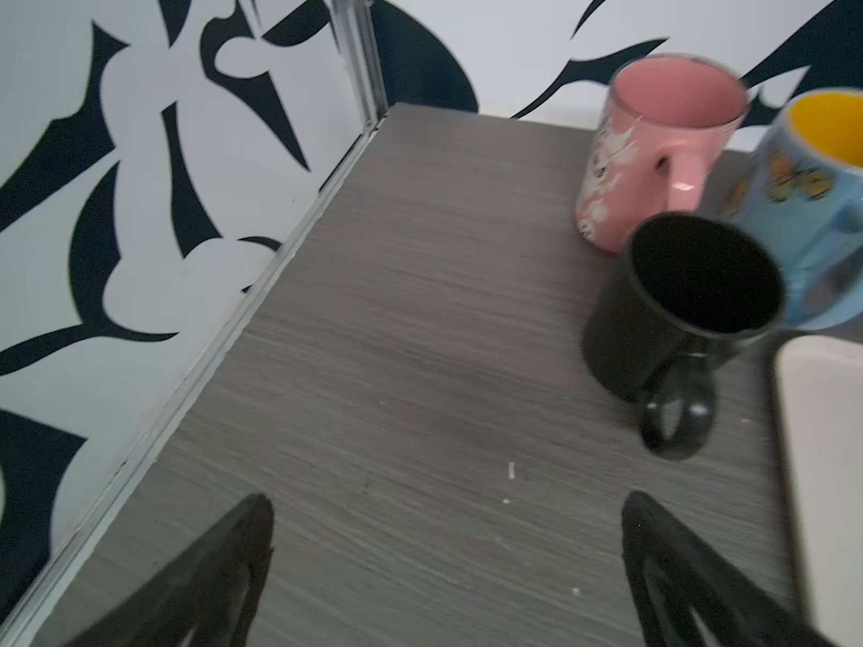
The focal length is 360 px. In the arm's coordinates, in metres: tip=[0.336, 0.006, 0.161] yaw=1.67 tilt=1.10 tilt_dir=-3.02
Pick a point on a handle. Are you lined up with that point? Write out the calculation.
Handle: at (683, 380)
Spot straight below the gripper: (453, 559)
Error right in the image ≈ 0.119 m
Error up in the image ≈ 0.066 m
Image right, in the arm's axes = (cos(yaw), sin(yaw)) = (cos(1.67), sin(1.67)) = (-0.099, 0.995)
Image up, in the arm's axes = (-sin(yaw), cos(yaw)) = (-0.995, -0.099)
Move = error right · image right + error up · image up = 0.119 · (-0.099, 0.995) + 0.066 · (-0.995, -0.099) = (-0.077, 0.112) m
Goal = tip + move = (0.336, 0.006) + (-0.077, 0.112) = (0.259, 0.118) m
Distance to move = √((-0.077)² + 0.112²) = 0.136 m
Lined up (within 0.02 m)? 0.136 ≥ 0.02, so no
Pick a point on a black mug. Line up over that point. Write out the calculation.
Black mug: at (679, 338)
Spot straight below the gripper: (453, 559)
Error right in the image ≈ 0.118 m
Error up in the image ≈ 0.082 m
Image right, in the arm's axes = (cos(yaw), sin(yaw)) = (cos(1.67), sin(1.67)) = (-0.099, 0.995)
Image up, in the arm's axes = (-sin(yaw), cos(yaw)) = (-0.995, -0.099)
Move = error right · image right + error up · image up = 0.118 · (-0.099, 0.995) + 0.082 · (-0.995, -0.099) = (-0.093, 0.109) m
Goal = tip + move = (0.336, 0.006) + (-0.093, 0.109) = (0.243, 0.115) m
Distance to move = √((-0.093)² + 0.109²) = 0.143 m
Lined up before the move (within 0.02 m)? 0.143 ≥ 0.02, so no
